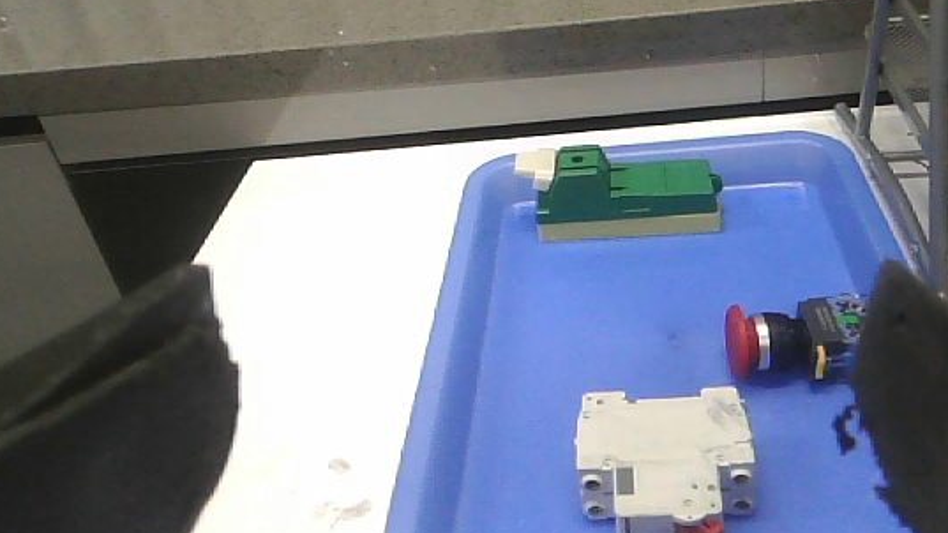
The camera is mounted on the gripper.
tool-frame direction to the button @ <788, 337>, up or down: Down
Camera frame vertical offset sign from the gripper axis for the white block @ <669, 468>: Down
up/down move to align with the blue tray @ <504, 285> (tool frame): Down by 19.7 cm
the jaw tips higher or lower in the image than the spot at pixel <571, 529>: Higher
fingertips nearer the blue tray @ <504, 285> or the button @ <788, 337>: The button
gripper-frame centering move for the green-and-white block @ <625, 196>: Right by 5.0 cm, down by 15.1 cm
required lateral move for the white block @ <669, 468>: Right
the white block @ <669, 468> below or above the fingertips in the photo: Below
